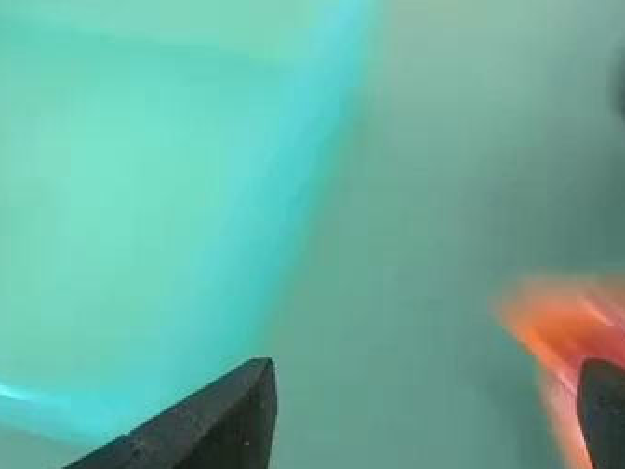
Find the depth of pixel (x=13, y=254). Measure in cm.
approximately 20.2 centimetres

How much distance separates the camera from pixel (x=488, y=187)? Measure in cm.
approximately 20.1 centimetres

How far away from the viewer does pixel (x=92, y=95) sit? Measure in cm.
approximately 24.5 centimetres

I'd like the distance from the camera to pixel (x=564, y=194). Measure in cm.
approximately 19.6 centimetres

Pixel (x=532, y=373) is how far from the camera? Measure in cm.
approximately 16.0 centimetres

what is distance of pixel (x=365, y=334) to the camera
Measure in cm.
approximately 17.3 centimetres

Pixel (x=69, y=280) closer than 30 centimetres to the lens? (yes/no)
yes

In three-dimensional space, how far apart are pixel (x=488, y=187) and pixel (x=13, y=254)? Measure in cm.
approximately 15.6 centimetres

